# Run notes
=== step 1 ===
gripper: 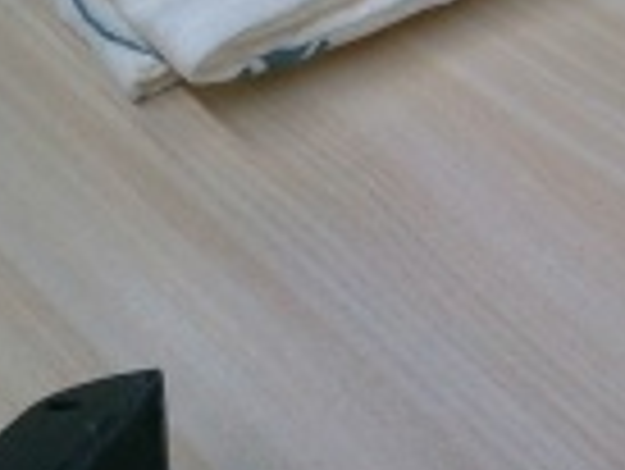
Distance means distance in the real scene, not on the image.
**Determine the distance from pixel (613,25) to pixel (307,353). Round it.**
9 cm

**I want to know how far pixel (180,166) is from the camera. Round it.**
17 cm

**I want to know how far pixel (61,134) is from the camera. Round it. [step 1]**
18 cm

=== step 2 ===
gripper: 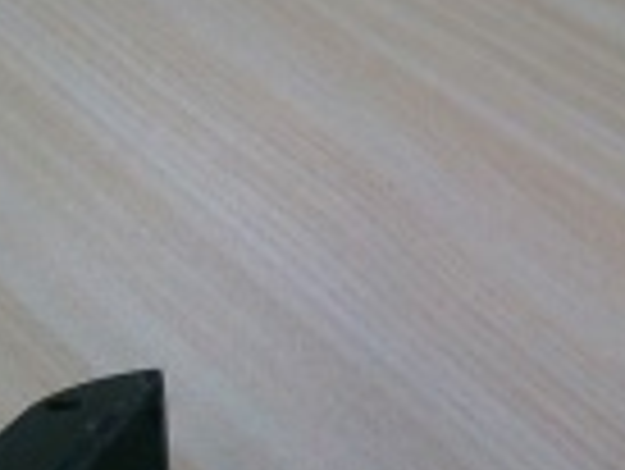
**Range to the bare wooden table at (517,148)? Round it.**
18 cm

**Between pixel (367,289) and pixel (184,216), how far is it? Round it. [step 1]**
3 cm

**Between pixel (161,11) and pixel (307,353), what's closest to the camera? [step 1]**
pixel (307,353)

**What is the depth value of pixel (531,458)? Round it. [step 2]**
14 cm

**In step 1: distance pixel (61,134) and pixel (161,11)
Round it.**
3 cm

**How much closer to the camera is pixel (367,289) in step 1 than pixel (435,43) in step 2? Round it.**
4 cm

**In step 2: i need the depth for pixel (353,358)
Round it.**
15 cm

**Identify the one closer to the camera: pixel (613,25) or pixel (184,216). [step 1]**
pixel (184,216)

